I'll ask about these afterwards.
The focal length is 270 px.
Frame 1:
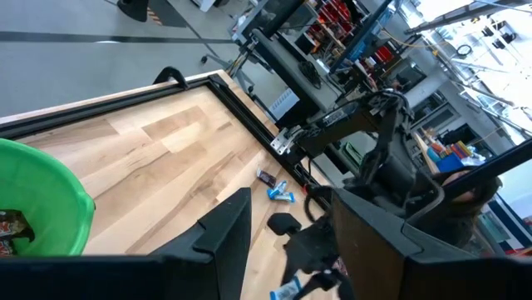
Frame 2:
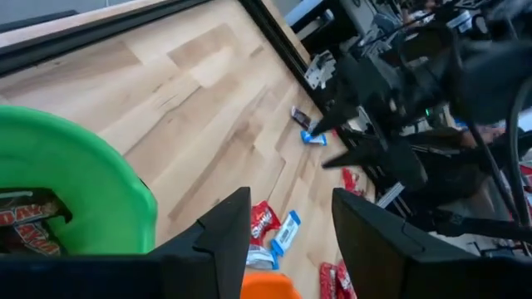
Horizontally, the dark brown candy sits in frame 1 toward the left.
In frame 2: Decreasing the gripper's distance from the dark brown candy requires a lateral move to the left.
